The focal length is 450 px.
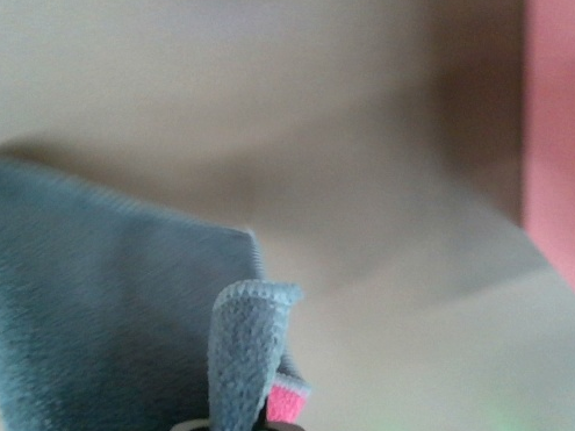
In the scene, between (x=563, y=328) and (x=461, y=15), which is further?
(x=563, y=328)

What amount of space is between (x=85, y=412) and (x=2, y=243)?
0.099 metres

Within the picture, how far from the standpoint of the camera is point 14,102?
0.742 ft

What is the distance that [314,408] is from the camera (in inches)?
16.11

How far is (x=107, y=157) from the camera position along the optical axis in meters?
0.250

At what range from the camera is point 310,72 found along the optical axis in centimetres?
24.5

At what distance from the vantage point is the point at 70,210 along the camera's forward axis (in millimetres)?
235

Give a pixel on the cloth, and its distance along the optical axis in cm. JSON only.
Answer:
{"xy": [99, 320], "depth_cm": 18.3}

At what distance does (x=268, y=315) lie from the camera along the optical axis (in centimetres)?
12.3

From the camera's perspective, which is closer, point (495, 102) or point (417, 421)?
point (495, 102)

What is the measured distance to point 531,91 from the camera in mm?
264

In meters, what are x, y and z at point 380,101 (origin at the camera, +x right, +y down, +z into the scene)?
(0.053, -0.065, 0.261)

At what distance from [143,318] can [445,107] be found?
8.07 inches

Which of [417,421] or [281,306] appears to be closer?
[281,306]

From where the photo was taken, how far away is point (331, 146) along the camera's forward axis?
27.1 cm

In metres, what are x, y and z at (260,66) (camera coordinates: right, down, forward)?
(-0.014, -0.078, 0.239)

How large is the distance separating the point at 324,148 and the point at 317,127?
0.014 m

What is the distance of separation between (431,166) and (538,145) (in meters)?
0.062
